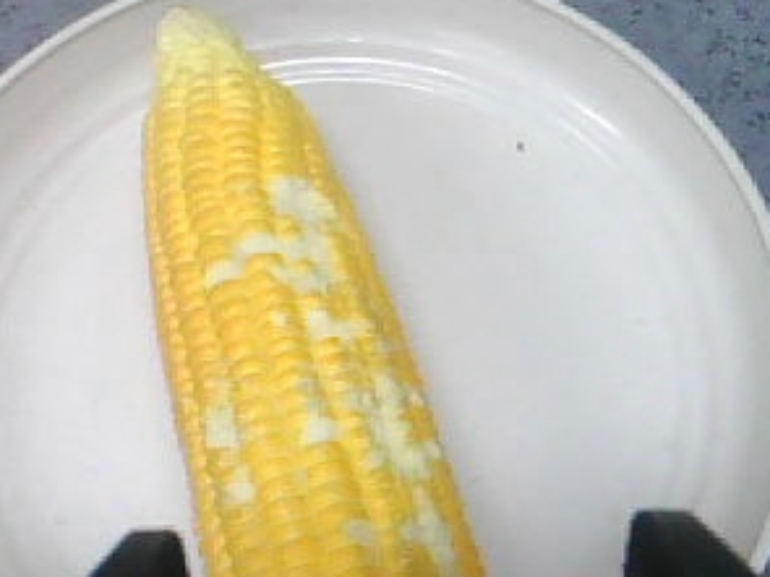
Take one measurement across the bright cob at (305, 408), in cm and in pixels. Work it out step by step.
True span ≈ 4.4 cm
Endpoints: (184, 439), (419, 380)
Span in the image = √((419 - 184)² + (439 - 380)²) = 242 px
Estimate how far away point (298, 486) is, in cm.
21.8
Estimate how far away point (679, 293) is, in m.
0.279
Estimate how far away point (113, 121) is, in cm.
29.5
